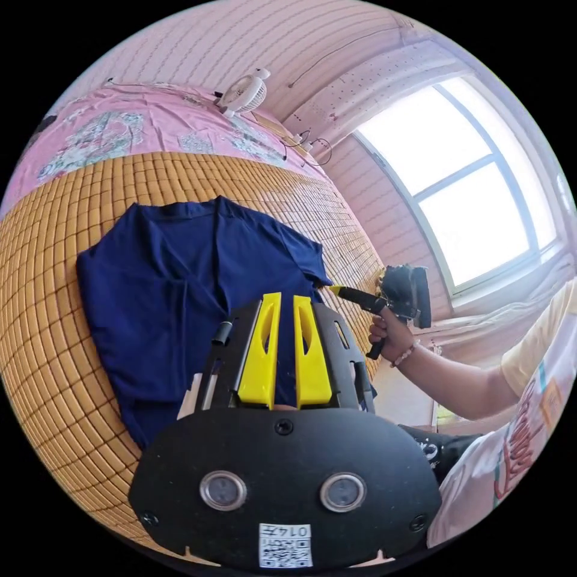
**Question:** How far off is point (146, 237) from whoever took this picture?
**Answer:** The camera is 0.205 metres from point (146, 237).

**Question:** Of point (252, 378) and point (235, 223), which sits deeper in the scene?
**Answer:** It would be point (235, 223).

**Question:** I need to know which is nearer the camera, point (185, 172) or point (393, 187).
**Answer:** It's point (185, 172).

**Question:** From where the camera stands, is point (238, 389) or point (164, 252) closer?
**Answer:** Point (238, 389) is in front.

**Question:** How far is it from point (235, 223) over to point (252, 378)?
**Answer:** roughly 0.351 metres

**Question:** How distant is point (185, 172) from point (146, 237)?
**Answer:** About 0.233 metres, straight-line.

**Question:** Give the 3D distance separating point (393, 187) and point (238, 389).
**Answer:** approx 1.849 metres

